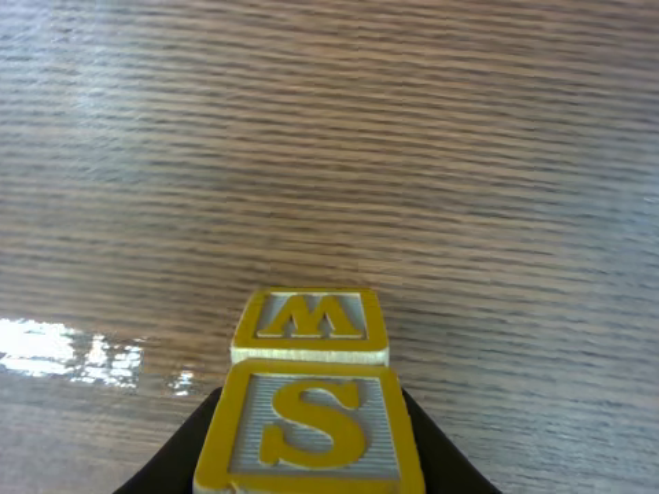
How far sideways, vertically and forward or back is the top cube from the tool tip? Tell me briefly. -> Travel 1 mm right, 18 mm up and 6 mm forward.
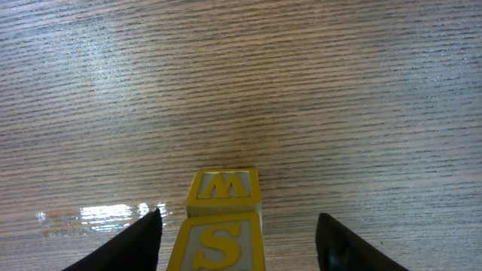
How far sideways, vertically and forward or back is the top cube from the tool tip? Tell me briefly. -> Travel 6 mm left, 6 mm up and 12 mm forward.
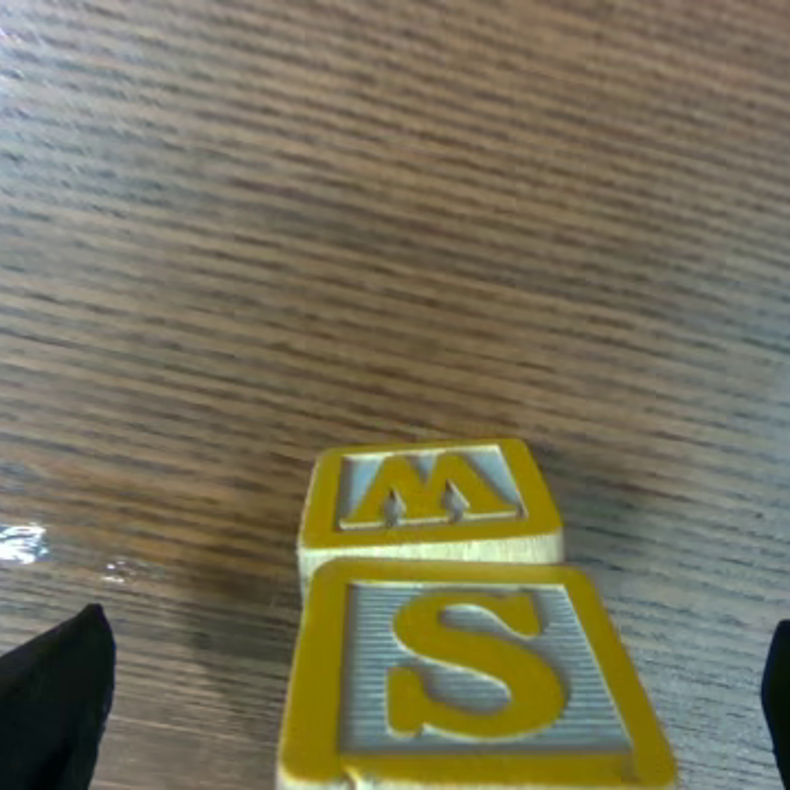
How far sideways, vertically and forward or back is the top cube from the tool tip? Tell me briefly. -> Travel 1 mm right, 22 mm up and 3 mm forward.
